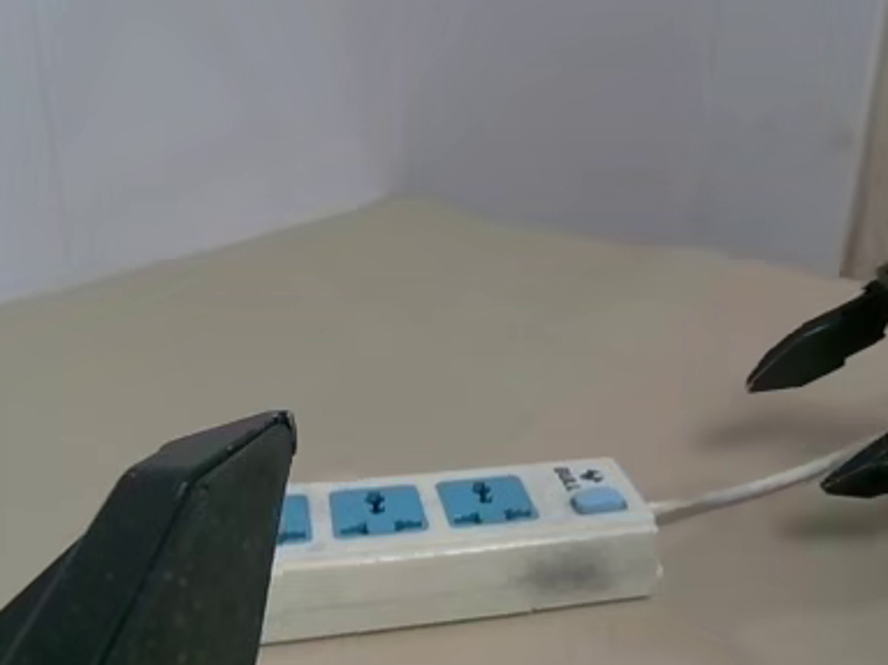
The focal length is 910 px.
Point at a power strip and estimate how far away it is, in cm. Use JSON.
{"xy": [446, 545], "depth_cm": 32.2}
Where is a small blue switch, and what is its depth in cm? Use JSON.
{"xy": [601, 499], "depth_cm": 34.8}
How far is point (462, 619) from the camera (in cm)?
33.5
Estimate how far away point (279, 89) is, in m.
0.808
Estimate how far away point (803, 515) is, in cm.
40.9
